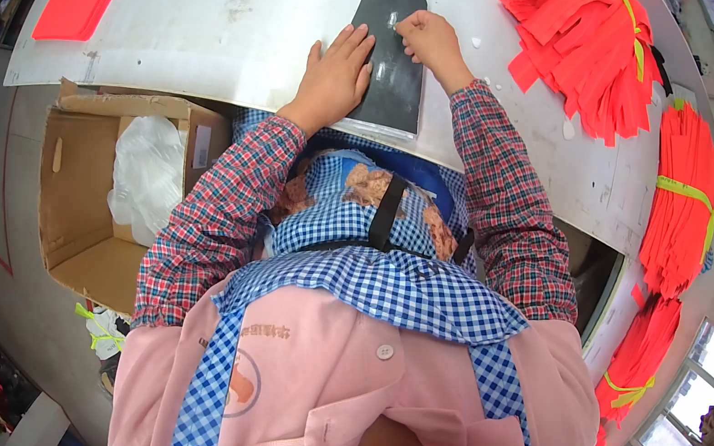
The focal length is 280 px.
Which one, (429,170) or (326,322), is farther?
(429,170)

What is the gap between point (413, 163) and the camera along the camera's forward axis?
49.4cm

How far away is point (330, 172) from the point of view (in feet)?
1.511

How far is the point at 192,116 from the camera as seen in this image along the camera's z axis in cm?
29.6

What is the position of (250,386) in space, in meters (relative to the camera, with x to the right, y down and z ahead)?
(-0.059, 0.092, 0.129)

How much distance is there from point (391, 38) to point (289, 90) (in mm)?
173

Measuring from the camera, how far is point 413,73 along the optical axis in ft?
1.192

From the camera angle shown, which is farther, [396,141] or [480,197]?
[396,141]

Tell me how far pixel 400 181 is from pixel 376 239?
13.3cm

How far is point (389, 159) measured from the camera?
50.4cm

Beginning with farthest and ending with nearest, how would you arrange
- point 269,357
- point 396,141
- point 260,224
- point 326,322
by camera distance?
point 396,141 > point 260,224 > point 326,322 > point 269,357

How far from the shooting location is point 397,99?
36.9 cm

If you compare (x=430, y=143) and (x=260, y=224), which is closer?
(x=260, y=224)

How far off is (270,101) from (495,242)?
1.211ft

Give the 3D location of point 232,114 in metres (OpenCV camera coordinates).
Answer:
(-0.224, -0.198, 0.444)

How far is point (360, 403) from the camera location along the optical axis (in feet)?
0.414

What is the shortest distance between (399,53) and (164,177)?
22.13 inches

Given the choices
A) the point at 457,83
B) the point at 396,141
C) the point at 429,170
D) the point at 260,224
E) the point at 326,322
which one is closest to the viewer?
the point at 326,322

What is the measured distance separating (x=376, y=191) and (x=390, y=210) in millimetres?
55

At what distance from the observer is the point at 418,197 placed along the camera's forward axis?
1.470ft

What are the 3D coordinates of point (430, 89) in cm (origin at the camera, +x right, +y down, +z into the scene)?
(11.9, -21.4, 40.4)

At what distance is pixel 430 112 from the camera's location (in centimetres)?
41.4

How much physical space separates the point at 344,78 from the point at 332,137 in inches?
8.07
